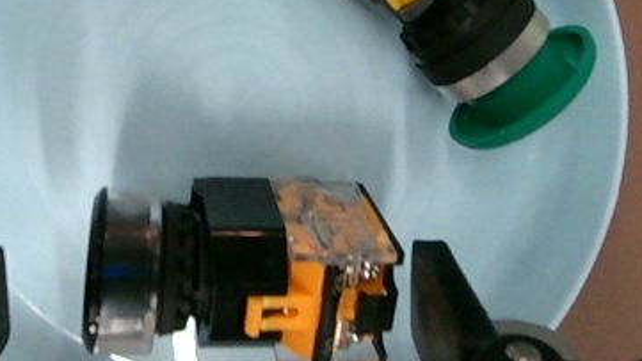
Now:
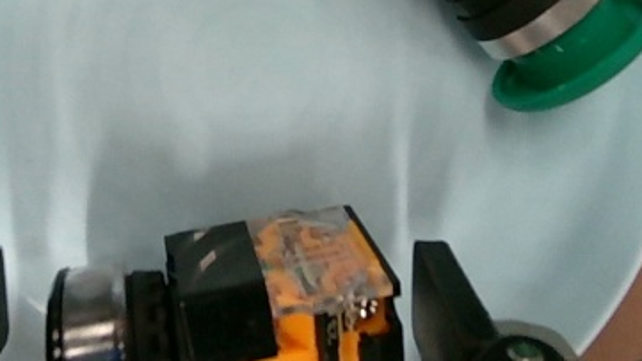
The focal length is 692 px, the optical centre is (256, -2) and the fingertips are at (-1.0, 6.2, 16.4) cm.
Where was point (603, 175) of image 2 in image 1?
[554, 196]
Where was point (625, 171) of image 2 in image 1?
[574, 189]
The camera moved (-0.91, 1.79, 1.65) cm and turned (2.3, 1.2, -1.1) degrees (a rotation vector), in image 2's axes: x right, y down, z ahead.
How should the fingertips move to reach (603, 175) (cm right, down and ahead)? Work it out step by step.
In image 1: (554, 196)
Lens distortion: small
Without the rotation = (554, 196) rotated by (-2.3, -1.2, 1.1) degrees = (536, 230)
Shift in x = 536 - 603 = -67 px
Pixels from centre = 536 - 256 = 280 px
Depth = (focal length * move right - pixels from centre * move ahead) / shift = (692 * (-0.91) - 280 * 1.65) / (-67) = (-629.72 - 462) / (-67) = -1091.72 / (-67) = 16.3 cm
Right of the camera = (x - centre x) * depth / focal length = (603 - 256) * 16.3 / 692 = 8.2 cm
Down from the camera = (y - centre y) * depth / focal length = (175 - (-2)) * 16.3 / 692 = 4.2 cm
Offset = (right, down, depth) - fingertips = (8.2, 4.2, 16.3) - (-1.0, 6.2, 16.4) = (9.2, -2.0, -0.1) cm
If I closed now, would that point be between the fingertips? no
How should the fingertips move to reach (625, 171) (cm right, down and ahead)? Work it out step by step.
In image 1: (574, 189)
Lens distortion: small
Without the rotation = (574, 189) rotated by (-2.3, -1.2, 1.1) degrees = (556, 223)
Shift in x = 556 - 625 = -69 px
Pixels from centre = 556 - 256 = 300 px
Depth = (focal length * move right - pixels from centre * move ahead) / shift = (692 * (-0.91) - 300 * 1.65) / (-69) = (-629.72 - 495) / (-69) = -1124.72 / (-69) = 16.3 cm
Right of the camera = (x - centre x) * depth / focal length = (625 - 256) * 16.3 / 692 = 8.7 cm
Down from the camera = (y - centre y) * depth / focal length = (171 - (-2)) * 16.3 / 692 = 4.1 cm
Offset = (right, down, depth) - fingertips = (8.7, 4.1, 16.3) - (-1.0, 6.2, 16.4) = (9.7, -2.1, -0.1) cm
If I closed now, would that point be between the fingertips? no
